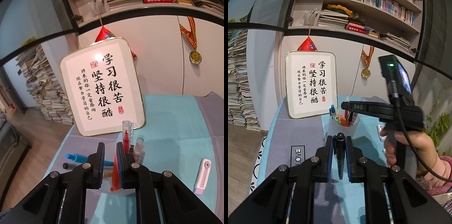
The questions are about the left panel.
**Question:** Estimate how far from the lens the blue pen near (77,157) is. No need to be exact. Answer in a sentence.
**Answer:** From where the picture was taken, the blue pen near (77,157) is about 11 cm away.

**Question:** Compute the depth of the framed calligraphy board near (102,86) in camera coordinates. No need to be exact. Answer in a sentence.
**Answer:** Relative to the camera, the framed calligraphy board near (102,86) sits at a depth of 26 cm.

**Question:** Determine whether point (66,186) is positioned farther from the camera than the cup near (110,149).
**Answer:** No.

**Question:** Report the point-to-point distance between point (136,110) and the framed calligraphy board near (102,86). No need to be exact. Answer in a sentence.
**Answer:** The vector from point (136,110) to the framed calligraphy board near (102,86) has a length of 10 cm.

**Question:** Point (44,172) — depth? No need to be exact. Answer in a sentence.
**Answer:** By my estimate, point (44,172) is 78 cm from the camera.

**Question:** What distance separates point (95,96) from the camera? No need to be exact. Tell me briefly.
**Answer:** The camera depth at point (95,96) is 27 cm.

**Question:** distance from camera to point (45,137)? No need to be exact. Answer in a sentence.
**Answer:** From where the picture was taken, point (45,137) is about 120 cm away.

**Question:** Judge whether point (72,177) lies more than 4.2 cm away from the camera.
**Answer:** Yes.

